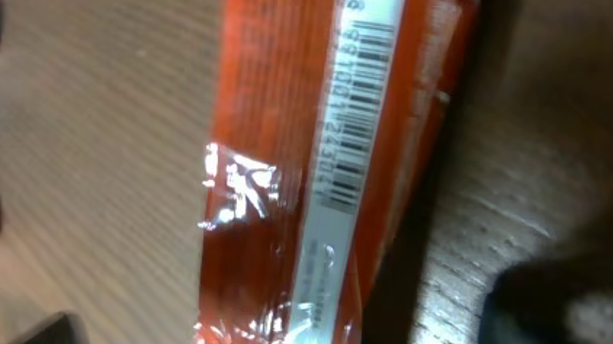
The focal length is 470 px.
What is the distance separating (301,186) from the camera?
0.295 feet

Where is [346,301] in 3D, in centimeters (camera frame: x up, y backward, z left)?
(-2.5, -9.3, -0.8)

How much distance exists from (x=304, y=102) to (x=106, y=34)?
8.4 centimetres

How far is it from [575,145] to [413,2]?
0.119 ft

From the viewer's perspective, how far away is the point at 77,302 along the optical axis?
17.6cm

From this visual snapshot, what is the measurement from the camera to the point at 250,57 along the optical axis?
9.0 centimetres

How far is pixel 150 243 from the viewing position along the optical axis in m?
0.15

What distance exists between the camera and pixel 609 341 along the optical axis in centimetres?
8.4

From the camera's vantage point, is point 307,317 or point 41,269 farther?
point 41,269

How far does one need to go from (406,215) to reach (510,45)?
0.04 metres

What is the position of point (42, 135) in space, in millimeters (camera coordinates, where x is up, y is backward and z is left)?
(13, -168, 98)

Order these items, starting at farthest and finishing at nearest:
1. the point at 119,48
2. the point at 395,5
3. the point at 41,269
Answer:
the point at 41,269 > the point at 119,48 > the point at 395,5

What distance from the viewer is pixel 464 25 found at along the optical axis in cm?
8.1

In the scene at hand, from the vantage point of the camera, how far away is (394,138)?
0.276 ft

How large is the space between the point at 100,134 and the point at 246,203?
3.12 inches

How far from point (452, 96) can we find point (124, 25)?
0.10 metres

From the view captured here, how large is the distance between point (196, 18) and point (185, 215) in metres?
0.06

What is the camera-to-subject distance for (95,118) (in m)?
0.15

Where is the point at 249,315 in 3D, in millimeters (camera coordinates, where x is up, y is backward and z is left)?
(-30, -99, 12)

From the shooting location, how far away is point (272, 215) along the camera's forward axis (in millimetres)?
93

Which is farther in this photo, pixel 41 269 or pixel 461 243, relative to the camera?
pixel 41 269

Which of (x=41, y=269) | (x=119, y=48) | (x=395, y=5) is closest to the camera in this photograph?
(x=395, y=5)
